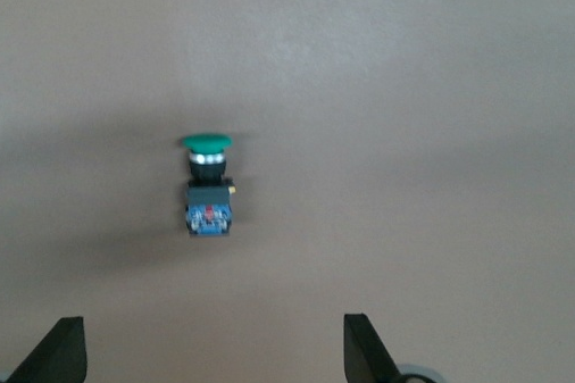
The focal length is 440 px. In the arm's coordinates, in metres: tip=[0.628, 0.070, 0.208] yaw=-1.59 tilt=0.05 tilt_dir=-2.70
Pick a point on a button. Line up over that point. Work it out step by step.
Button: pixel (208, 186)
Where the gripper would land: (222, 200)
Offset right in the picture ≈ -0.011 m
Offset up in the picture ≈ 0.011 m
Picture right, in the arm's axes = (cos(yaw), sin(yaw)) = (cos(-1.59), sin(-1.59)) = (-0.019, -1.000)
Picture up, in the arm's axes = (-sin(yaw), cos(yaw)) = (1.000, -0.019)
Move = offset right × picture right + offset up × picture up = -0.011 × (-0.019, -1.000) + 0.011 × (1.000, -0.019) = (0.011, 0.011) m
New position = tip + move = (0.628, 0.070) + (0.011, 0.011) = (0.639, 0.081) m
Distance to move = √(0.011² + 0.011²) = 0.016 m
Already lined up (within 0.02 m)? 0.016 < 0.02, so yes
